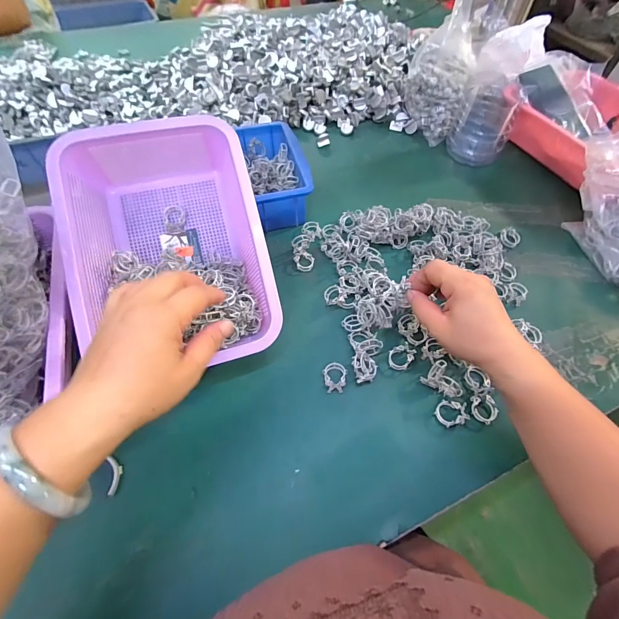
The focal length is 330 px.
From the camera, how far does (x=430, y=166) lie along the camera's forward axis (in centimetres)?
58.6

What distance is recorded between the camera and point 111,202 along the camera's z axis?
0.413m

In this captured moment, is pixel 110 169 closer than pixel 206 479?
No

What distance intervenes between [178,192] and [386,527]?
43.8 centimetres

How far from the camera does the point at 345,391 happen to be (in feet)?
1.239

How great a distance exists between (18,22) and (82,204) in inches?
34.60

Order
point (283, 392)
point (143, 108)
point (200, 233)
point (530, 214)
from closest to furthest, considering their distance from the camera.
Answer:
point (283, 392)
point (200, 233)
point (530, 214)
point (143, 108)

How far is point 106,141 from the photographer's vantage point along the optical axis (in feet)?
1.178

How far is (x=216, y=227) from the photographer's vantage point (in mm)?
428

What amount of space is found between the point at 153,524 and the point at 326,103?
71.2 cm

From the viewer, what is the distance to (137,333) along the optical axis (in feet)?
0.719

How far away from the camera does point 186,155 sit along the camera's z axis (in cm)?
40.6

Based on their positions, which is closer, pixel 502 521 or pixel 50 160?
pixel 50 160

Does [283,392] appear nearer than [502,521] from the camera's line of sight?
Yes

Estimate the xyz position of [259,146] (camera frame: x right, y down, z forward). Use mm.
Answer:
(-81, -269, 537)

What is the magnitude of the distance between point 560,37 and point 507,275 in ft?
6.206

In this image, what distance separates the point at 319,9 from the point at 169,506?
1061 millimetres

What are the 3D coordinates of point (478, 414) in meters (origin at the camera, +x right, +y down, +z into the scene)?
(0.183, 0.112, 0.357)

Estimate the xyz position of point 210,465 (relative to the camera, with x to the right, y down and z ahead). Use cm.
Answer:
(-9.6, 15.2, 34.2)

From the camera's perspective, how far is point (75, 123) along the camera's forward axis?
60.1 centimetres

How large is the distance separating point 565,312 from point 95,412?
0.513 m

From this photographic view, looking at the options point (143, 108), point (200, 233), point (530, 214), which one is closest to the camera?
point (200, 233)

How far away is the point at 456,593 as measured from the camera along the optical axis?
0.216 metres
